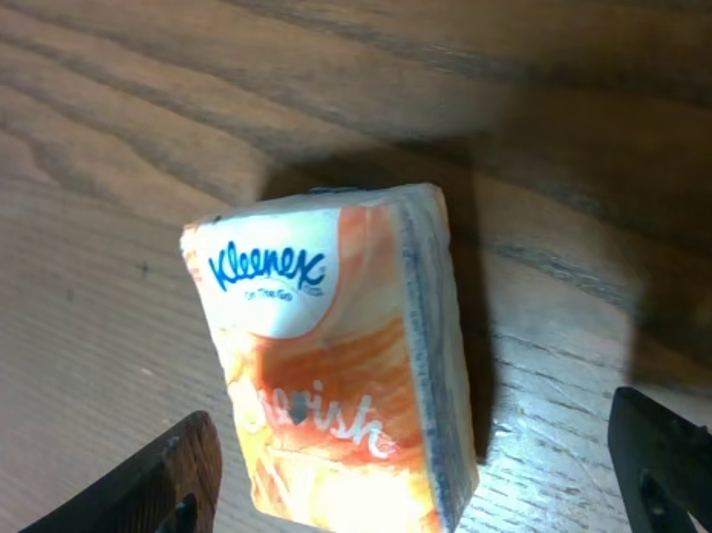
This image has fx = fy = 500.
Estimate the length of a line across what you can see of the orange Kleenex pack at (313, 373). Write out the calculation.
True size ≈ 5.2 cm
Endpoints: (227, 385), (461, 354)
Apparent size = √((461 - 227)² + (385 - 354)²) = 236 px
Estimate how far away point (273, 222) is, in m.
0.093
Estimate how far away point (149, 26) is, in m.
0.128
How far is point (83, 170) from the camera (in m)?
0.148
